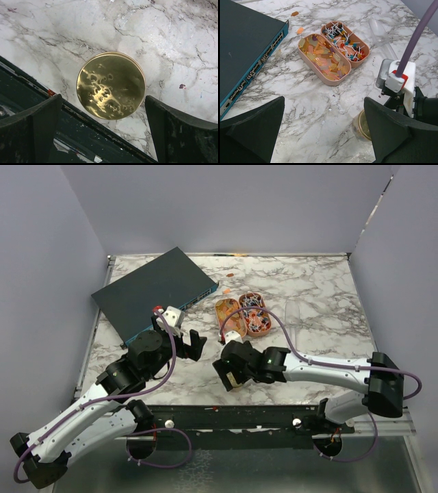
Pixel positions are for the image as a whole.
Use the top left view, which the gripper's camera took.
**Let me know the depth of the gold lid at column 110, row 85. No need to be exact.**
approximately 0.16 metres

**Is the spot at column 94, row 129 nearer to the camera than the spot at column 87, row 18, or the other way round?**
the spot at column 87, row 18

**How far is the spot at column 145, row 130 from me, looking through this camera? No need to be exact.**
approximately 0.25 metres

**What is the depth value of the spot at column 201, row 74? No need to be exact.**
approximately 0.22 metres

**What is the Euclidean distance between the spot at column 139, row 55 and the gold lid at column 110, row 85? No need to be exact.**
approximately 0.08 metres

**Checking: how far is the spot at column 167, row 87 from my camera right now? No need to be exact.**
approximately 0.23 metres

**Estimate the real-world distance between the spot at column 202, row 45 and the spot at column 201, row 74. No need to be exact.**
approximately 0.05 metres

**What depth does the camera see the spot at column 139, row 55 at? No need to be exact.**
approximately 0.22 metres

